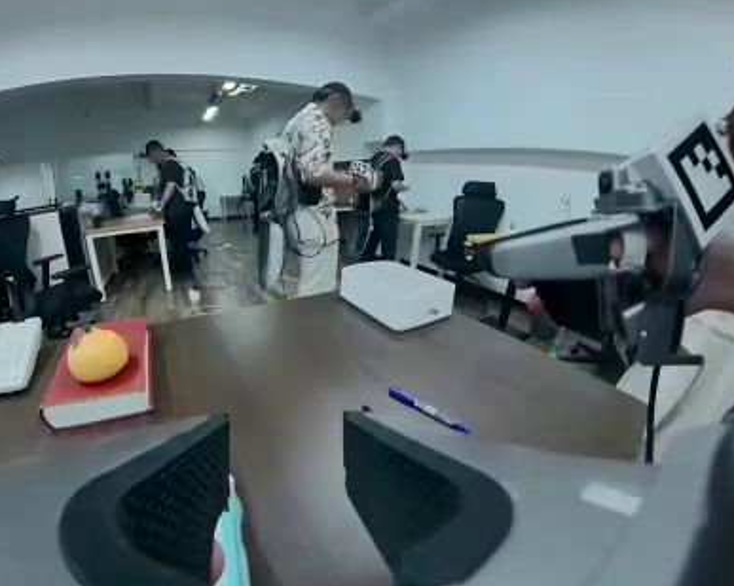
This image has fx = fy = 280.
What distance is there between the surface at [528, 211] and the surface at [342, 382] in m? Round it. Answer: Approx. 2.8 m.
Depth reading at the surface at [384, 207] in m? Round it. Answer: Approx. 2.9 m.
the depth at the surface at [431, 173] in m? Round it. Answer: Approx. 3.2 m.
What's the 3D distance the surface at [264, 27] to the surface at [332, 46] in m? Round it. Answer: Approx. 0.8 m.
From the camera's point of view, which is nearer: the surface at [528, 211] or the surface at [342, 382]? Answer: The surface at [342, 382].
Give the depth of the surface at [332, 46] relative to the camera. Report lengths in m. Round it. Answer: Approx. 2.6 m.
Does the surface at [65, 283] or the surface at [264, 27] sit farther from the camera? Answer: The surface at [264, 27].
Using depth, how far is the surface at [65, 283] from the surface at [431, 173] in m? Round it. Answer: Approx. 3.6 m.
